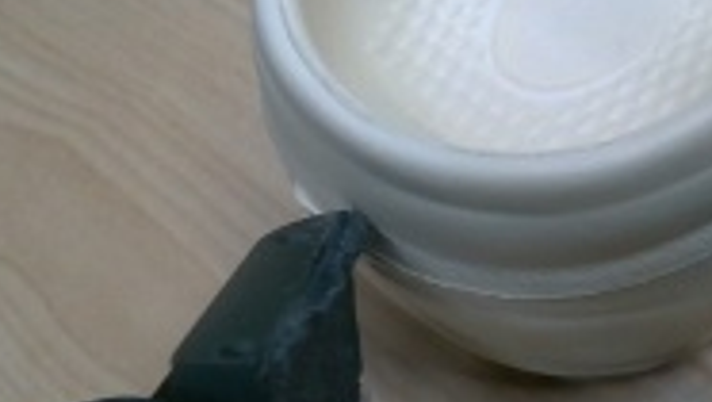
For pixel (x=419, y=285) versus pixel (x=93, y=166), closer to the camera is pixel (x=419, y=285).
For pixel (x=618, y=147) versus pixel (x=465, y=139), closer to the camera is pixel (x=618, y=147).
For pixel (x=396, y=155) versus pixel (x=227, y=392), closer to the camera is pixel (x=227, y=392).
Pixel (x=698, y=32) is at a depth of 12.3 cm.
